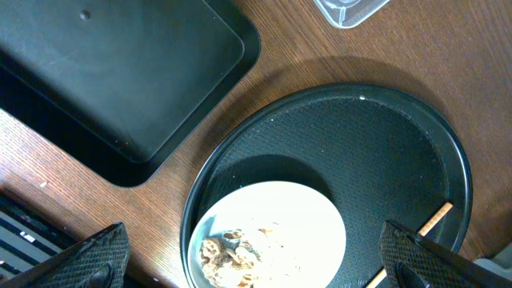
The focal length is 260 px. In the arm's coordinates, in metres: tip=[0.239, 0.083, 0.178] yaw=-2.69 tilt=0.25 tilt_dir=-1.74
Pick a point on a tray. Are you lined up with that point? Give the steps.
Tray: at (350, 140)
Spot straight below the gripper: (230, 133)
Gap right in the image ≈ 0.138 m
Gap up in the image ≈ -0.013 m
Image right, in the arm's axes = (cos(yaw), sin(yaw)) = (cos(-2.69), sin(-2.69)) = (-0.900, -0.436)
Image up, in the arm's axes = (-sin(yaw), cos(yaw)) = (0.436, -0.900)
Move = gap right × image right + gap up × image up = 0.138 × (-0.900, -0.436) + (-0.013) × (0.436, -0.900) = (-0.130, -0.048) m
Goal = tip + move = (0.239, 0.083) + (-0.130, -0.048) = (0.109, 0.035) m
Length of the move = √((-0.130)² + (-0.048)²) = 0.139 m
Lined up (within 0.02 m)? 0.139 ≥ 0.02, so no
